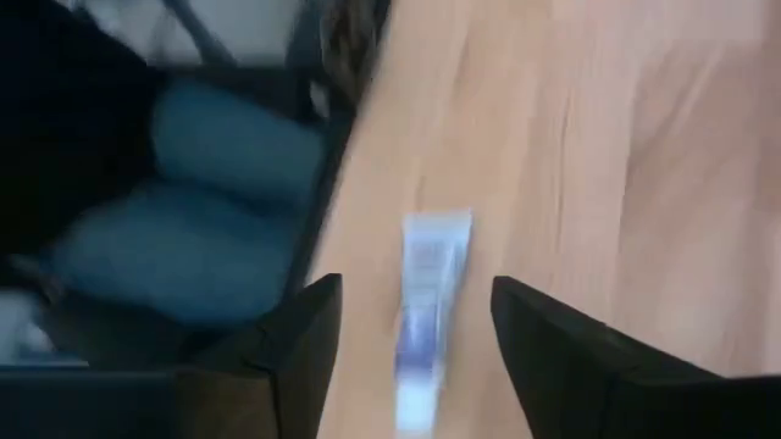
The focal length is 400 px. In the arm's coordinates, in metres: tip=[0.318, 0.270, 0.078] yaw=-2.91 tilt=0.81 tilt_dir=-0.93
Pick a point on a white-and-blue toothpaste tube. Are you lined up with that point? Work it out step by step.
White-and-blue toothpaste tube: pixel (426, 310)
Where the gripper would land, going straight down: (485, 324)
Error right in the picture ≈ -0.022 m
Error up in the picture ≈ 0.005 m
Picture right, in the arm's axes = (cos(yaw), sin(yaw)) = (cos(-2.91), sin(-2.91)) = (-0.973, -0.230)
Picture up, in the arm's axes = (-sin(yaw), cos(yaw)) = (0.230, -0.973)
Move = error right · picture right + error up · picture up = -0.022 · (-0.973, -0.230) + 0.005 · (0.230, -0.973) = (0.023, 0.000) m
Goal = tip + move = (0.318, 0.270) + (0.023, 0.000) = (0.341, 0.270) m
Distance to move = √(0.023² + 0.000²) = 0.023 m
Lined up (within 0.02 m)? 0.023 ≥ 0.02, so no
